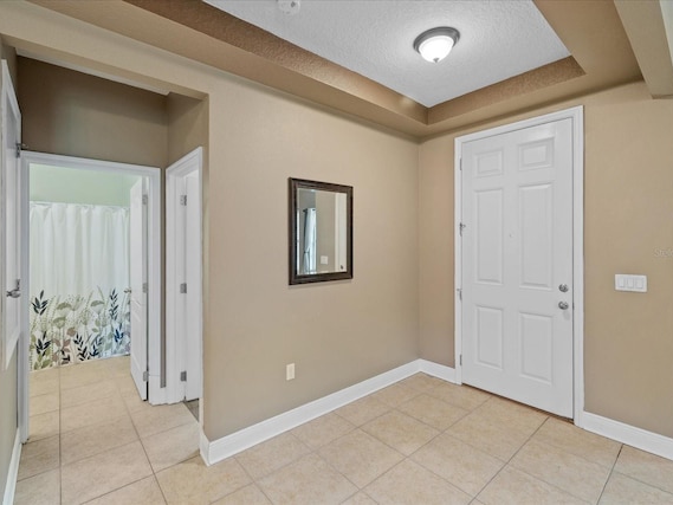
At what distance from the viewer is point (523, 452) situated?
2.28m

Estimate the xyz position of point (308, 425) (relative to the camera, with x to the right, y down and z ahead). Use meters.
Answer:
(-0.22, 1.30, 2.59)

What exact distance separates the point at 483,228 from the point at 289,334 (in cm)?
195

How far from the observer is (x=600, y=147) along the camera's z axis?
2.51 meters

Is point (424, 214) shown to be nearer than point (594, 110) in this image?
No

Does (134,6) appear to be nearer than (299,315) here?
Yes

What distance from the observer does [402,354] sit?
3.50 meters

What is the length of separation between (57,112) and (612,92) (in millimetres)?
3848

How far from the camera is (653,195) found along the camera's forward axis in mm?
2317

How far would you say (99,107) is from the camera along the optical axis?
252 centimetres

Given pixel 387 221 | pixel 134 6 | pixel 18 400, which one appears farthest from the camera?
pixel 387 221

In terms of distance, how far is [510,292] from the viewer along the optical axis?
9.82 ft

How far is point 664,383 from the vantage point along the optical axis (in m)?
2.29

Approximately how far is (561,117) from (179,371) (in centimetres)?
368

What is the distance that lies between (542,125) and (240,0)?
2.35 m

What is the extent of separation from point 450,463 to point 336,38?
2703mm

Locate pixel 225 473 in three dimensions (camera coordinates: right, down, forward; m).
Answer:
(-0.66, 1.32, 2.02)

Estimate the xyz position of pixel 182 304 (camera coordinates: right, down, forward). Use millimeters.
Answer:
(-1331, 451, 2916)

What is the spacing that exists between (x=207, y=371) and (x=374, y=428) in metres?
1.28

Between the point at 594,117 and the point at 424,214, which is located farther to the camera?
the point at 424,214

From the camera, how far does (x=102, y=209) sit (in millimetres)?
4177

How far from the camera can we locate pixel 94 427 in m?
2.47

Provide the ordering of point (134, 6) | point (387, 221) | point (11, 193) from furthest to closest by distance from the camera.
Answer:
point (387, 221), point (11, 193), point (134, 6)
